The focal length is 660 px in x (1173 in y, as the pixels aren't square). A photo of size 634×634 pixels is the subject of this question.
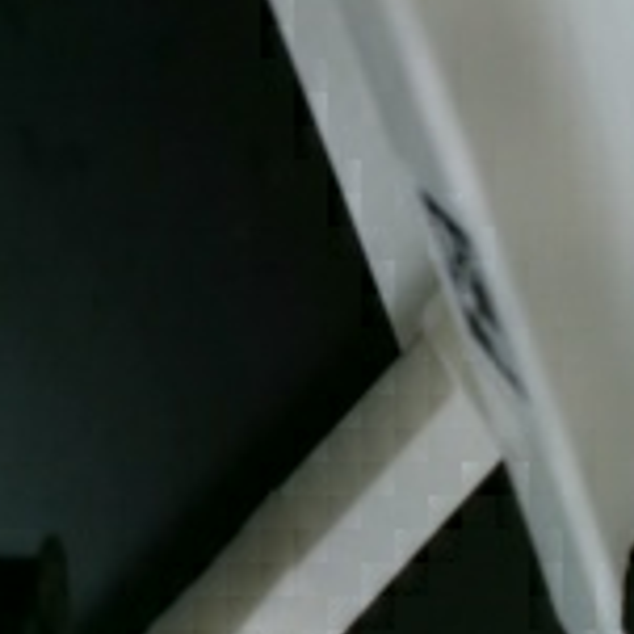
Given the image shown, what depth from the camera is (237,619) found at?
0.714ft

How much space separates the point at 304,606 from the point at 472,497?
0.234 ft

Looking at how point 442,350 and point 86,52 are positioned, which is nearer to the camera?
point 86,52

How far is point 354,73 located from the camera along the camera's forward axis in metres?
0.215

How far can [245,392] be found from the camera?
224mm

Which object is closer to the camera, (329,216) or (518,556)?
(329,216)

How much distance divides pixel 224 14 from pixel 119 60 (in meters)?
0.033

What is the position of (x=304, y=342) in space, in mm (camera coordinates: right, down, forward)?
(-4, 5, 226)

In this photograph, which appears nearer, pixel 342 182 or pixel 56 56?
pixel 56 56

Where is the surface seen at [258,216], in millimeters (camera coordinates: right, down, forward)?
(-19, -19, 215)

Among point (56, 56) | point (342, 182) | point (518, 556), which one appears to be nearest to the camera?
point (56, 56)

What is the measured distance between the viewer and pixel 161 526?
22.5 centimetres

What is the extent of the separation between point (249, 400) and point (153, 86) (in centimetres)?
6.7

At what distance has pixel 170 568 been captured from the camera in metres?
0.229

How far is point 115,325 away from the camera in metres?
0.210

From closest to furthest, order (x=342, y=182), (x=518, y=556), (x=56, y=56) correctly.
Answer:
(x=56, y=56), (x=342, y=182), (x=518, y=556)

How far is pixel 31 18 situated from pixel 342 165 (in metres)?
0.098

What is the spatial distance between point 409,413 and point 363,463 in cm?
1.8

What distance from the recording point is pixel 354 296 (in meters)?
0.228

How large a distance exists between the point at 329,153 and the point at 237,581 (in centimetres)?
8.6

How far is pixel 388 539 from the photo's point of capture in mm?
222

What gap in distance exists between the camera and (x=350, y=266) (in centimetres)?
22.6

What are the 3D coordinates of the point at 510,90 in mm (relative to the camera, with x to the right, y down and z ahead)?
(64, -42, 218)
